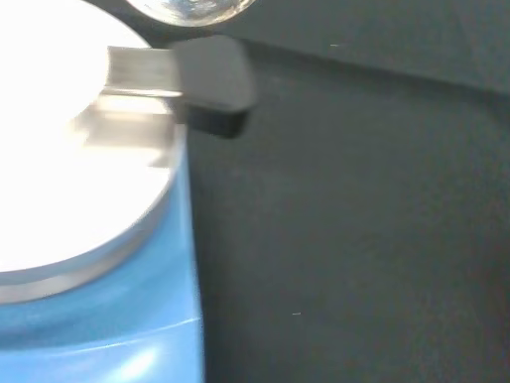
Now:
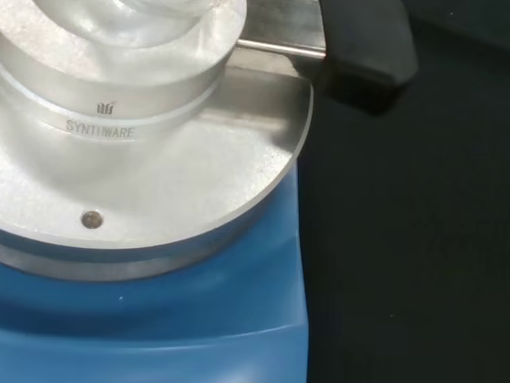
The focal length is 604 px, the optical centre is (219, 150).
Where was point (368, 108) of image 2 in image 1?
[223, 132]
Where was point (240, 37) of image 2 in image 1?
[105, 86]
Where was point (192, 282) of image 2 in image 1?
[96, 296]
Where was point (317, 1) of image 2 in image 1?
[171, 51]
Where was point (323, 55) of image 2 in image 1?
[179, 93]
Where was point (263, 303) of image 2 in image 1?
[158, 306]
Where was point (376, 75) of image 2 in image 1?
[221, 105]
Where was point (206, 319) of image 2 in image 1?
[108, 325]
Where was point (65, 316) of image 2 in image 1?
out of view
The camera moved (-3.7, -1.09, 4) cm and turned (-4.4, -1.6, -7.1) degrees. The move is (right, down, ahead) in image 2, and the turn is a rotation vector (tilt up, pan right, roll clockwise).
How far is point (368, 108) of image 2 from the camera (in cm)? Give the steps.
In image 1: (223, 132)
Lens distortion: small
Without the rotation = (223, 132) rotated by (4.4, 1.6, 7.1) degrees = (245, 87)
Disparity in x = 245 - 368 = -123 px
Pixels from centre = 245 - 219 = 26 px
Depth = (focal length · move right - pixels from centre · move ahead) / disparity = (604 · (-3.7) - 26 · 4) / (-123) = (-2234.8 - 104) / (-123) = -2338.8 / (-123) = 19.0 cm
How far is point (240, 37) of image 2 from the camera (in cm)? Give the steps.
In image 1: (105, 86)
Lens distortion: small
Without the rotation = (105, 86) rotated by (4.4, 1.6, 7.1) degrees = (133, 26)
Disparity in x = 133 - 240 = -107 px
Pixels from centre = 133 - 219 = -86 px
Depth = (focal length · move right - pixels from centre · move ahead) / disparity = (604 · (-3.7) - (-86) · 4) / (-107) = (-2234.8 - (-344)) / (-107) = -1890.8 / (-107) = 17.7 cm
